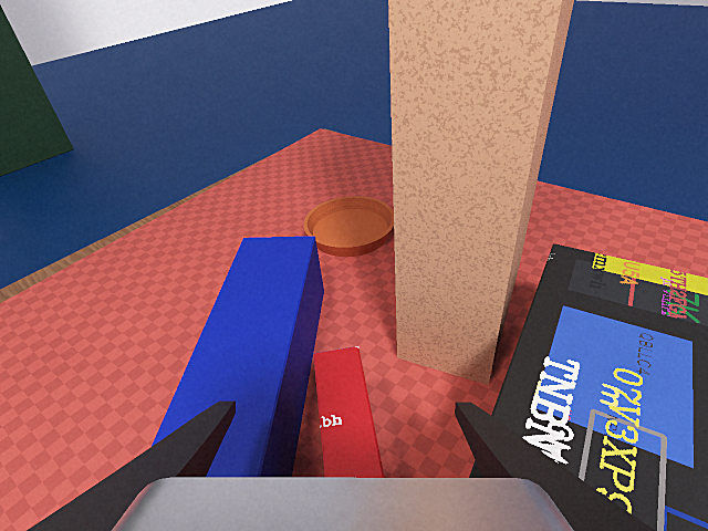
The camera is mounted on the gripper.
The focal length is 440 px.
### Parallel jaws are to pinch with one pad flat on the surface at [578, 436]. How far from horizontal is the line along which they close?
90°.

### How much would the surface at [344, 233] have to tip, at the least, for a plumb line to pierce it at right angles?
0°.

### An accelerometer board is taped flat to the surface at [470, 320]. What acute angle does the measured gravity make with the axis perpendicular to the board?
90°.

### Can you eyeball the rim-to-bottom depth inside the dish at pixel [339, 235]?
1 centimeter.

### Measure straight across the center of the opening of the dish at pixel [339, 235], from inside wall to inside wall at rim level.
7 centimeters.

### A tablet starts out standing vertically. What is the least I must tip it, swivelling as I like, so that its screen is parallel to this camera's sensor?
39°.

